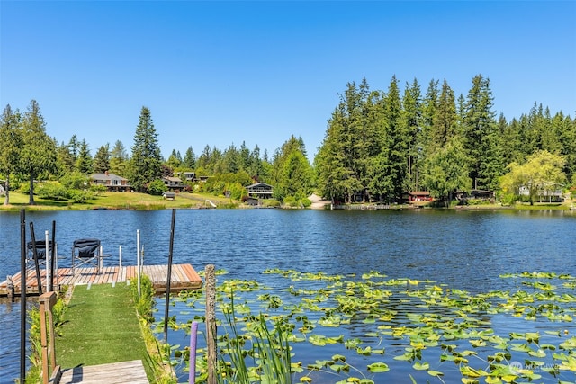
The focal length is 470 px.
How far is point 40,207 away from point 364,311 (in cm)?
7048

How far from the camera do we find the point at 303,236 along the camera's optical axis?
40594 millimetres

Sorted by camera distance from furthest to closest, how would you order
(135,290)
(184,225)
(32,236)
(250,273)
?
(184,225), (250,273), (135,290), (32,236)

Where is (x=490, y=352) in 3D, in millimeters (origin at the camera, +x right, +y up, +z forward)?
(4473, -3546, 10352)

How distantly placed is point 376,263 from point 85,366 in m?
18.5

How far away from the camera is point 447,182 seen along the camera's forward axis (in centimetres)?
7725

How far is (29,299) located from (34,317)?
20.4ft

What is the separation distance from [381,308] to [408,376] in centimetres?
516

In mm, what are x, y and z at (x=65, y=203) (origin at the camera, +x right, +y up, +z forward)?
(-37780, -1984, 79312)

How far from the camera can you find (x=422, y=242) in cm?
3406

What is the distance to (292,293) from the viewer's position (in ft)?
55.1

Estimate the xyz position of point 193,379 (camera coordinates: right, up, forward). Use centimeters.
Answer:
(-117, -231, 574)

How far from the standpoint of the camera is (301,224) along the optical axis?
54031mm

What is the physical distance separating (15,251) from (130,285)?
1828cm

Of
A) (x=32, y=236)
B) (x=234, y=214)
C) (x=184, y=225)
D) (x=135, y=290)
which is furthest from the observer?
(x=234, y=214)

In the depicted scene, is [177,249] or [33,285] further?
[177,249]

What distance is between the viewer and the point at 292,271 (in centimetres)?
2202

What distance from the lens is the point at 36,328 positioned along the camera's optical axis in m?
9.23

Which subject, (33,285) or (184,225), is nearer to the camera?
(33,285)

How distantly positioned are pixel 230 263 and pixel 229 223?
102 ft

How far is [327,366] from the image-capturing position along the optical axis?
9.52 m

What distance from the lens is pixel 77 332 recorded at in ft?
33.2
